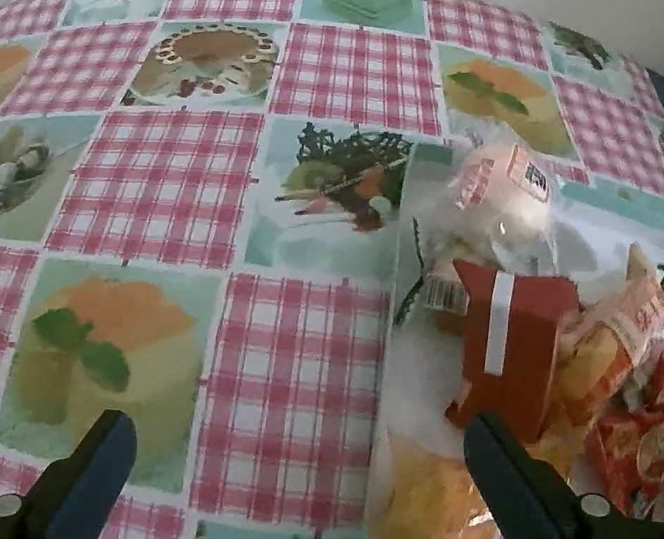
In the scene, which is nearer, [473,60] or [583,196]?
[583,196]

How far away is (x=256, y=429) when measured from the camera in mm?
192

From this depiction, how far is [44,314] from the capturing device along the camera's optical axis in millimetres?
205

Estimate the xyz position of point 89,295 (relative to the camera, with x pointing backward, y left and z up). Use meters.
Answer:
(-0.214, 0.134, -0.013)

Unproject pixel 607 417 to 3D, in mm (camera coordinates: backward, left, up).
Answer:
(-180, -142, -72)

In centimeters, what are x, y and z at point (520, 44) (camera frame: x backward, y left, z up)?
(-36.0, -19.0, 22.3)

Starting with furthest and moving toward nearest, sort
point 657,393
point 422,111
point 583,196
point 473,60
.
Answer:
point 473,60
point 422,111
point 583,196
point 657,393

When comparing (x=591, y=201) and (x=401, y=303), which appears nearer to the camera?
(x=401, y=303)

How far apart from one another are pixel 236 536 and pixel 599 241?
0.943 ft

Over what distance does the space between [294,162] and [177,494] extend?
0.665ft

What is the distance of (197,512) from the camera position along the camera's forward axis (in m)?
0.17

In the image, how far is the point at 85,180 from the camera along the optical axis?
0.25 meters

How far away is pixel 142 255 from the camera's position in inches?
9.04

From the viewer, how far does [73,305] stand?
21.0 cm

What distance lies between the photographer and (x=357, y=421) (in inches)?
7.81

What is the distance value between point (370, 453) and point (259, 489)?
0.177 feet

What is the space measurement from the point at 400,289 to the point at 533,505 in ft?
0.49

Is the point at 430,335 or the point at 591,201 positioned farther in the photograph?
the point at 591,201

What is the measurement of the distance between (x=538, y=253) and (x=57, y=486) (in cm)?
21.8

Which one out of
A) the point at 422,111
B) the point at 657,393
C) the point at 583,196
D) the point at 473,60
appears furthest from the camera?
the point at 473,60

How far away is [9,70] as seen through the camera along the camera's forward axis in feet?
1.02

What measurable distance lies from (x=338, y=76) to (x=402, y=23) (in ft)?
0.34

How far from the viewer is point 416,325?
0.713 ft
